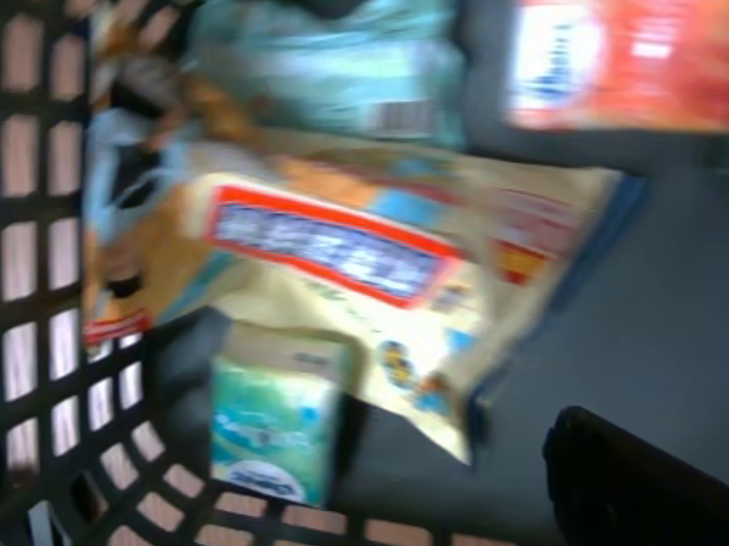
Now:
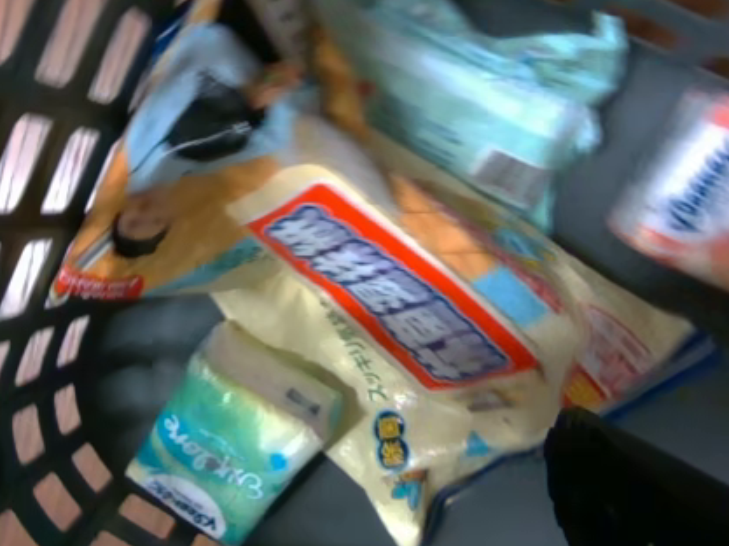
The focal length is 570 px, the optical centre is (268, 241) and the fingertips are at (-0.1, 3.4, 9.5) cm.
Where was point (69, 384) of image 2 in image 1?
[144, 421]
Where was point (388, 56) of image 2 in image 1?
[263, 71]
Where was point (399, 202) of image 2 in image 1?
[282, 174]
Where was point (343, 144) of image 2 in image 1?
[226, 150]
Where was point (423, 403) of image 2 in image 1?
[406, 322]
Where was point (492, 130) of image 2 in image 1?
[364, 89]
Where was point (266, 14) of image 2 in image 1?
[141, 86]
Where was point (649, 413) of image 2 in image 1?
[617, 255]
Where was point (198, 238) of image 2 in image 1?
[173, 264]
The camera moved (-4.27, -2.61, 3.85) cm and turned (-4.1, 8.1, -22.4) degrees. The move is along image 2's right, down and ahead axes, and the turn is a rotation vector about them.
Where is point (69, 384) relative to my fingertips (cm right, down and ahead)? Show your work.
Match in image 1: (144, 421)
Lens distortion: small
With the camera's turn undone = (144, 421) rotated by (4.1, -8.1, 22.4) degrees = (7, 308)
Disparity in y = 308 − 384 = -76 px
Pixels from centre = 308 − 241 = 67 px
Depth = (focal length × move down − pixels from centre × move ahead) ÷ disparity = (570 × (-2.61) − 67 × 3.85) ÷ (-76) = (-1487.7 − 257.95) ÷ (-76) = -1745.65 ÷ (-76) = 23.0 cm
Right of the camera = (x − centre x) × depth ÷ focal length = (69 − 268) × 23.0 ÷ 570 = -8.0 cm
Down from the camera = (y − centre y) × depth ÷ focal length = (384 − 241) × 23.0 ÷ 570 = 5.8 cm
From the fingertips = (right, down, depth) − fingertips = (-8.0, 5.8, 23.0) − (-0.1, 3.4, 9.5) = (-7.9, 2.4, 13.5) cm
Between the fingers? no
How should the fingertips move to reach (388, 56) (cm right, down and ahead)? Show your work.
Match in image 1: (263, 71)
Lens distortion: small
With the camera's turn undone = (263, 71) rotated by (4.1, -8.1, 22.4) degrees = (258, 21)
Disparity in x = 258 − 388 = -130 px
Pixels from centre = 258 − 268 = -10 px
Depth = (focal length × move right − pixels from centre × move ahead) ÷ disparity = (570 × (-4.27) − (-10) × 3.85) ÷ (-130) = (-2433.9 − (-38.5)) ÷ (-130) = -2395.4 ÷ (-130) = 18.4 cm
Right of the camera = (x − centre x) × depth ÷ focal length = (388 − 268) × 18.4 ÷ 570 = 3.9 cm
Down from the camera = (y − centre y) × depth ÷ focal length = (56 − 241) × 18.4 ÷ 570 = -6.0 cm
From the fingertips = (right, down, depth) − fingertips = (3.9, -6.0, 18.4) − (-0.1, 3.4, 9.5) = (4.0, -9.4, 8.9) cm
Between the fingers? no
